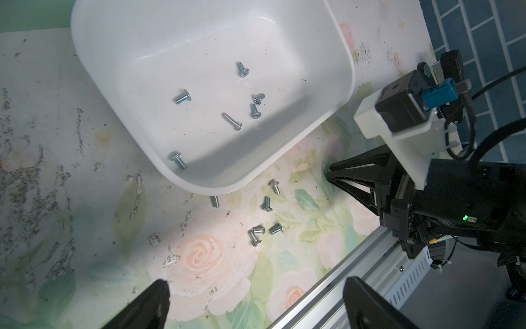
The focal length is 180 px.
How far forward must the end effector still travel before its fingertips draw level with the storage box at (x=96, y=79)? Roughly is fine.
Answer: 7 centimeters
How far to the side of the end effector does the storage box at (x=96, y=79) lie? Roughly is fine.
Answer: left 10 centimeters
